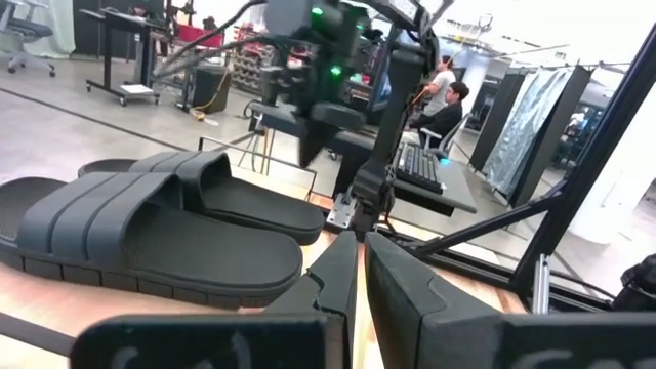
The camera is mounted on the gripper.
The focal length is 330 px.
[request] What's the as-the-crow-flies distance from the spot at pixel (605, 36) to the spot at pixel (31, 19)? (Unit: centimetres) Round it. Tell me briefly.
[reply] Straight line: 671cm.
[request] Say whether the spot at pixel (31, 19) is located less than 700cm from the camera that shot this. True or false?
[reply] True.
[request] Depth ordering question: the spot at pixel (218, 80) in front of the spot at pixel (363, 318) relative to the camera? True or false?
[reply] False.
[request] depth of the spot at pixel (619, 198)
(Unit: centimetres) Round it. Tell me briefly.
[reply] Approximately 337cm.
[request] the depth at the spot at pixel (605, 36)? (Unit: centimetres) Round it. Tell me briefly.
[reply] Looks like 352cm.
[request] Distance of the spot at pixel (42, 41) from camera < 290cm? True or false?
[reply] False.
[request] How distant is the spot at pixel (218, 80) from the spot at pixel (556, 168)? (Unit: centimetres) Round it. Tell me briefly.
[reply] 420cm
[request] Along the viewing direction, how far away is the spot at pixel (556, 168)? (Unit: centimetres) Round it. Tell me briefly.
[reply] Roughly 366cm from the viewpoint.
